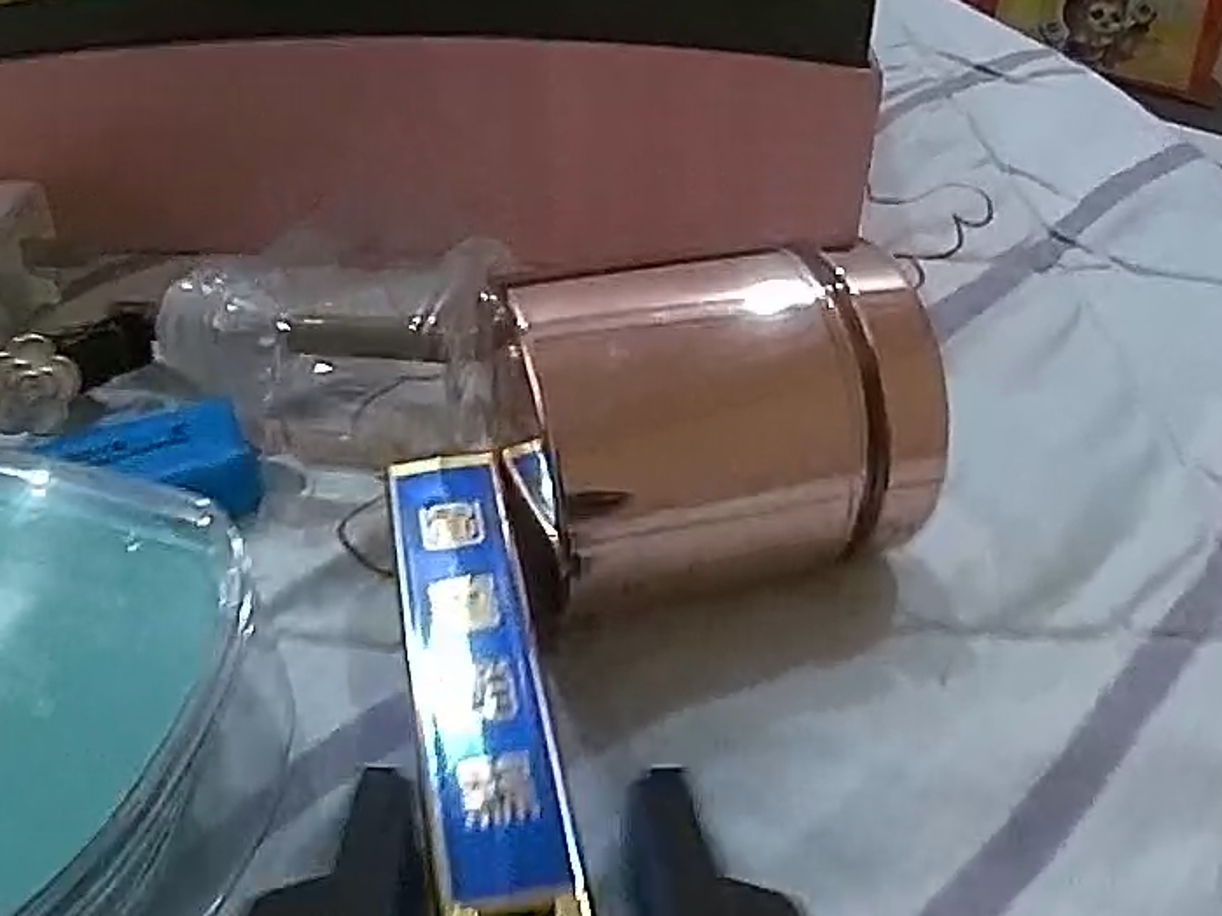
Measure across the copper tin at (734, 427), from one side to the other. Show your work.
True span ≈ 4.0 cm
Edges: (703, 260), (762, 577)
Span in the image = √((762 - 703)² + (577 - 260)²) = 322 px
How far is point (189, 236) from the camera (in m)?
0.21
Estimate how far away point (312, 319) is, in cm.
16.6
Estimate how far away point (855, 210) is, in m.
0.18
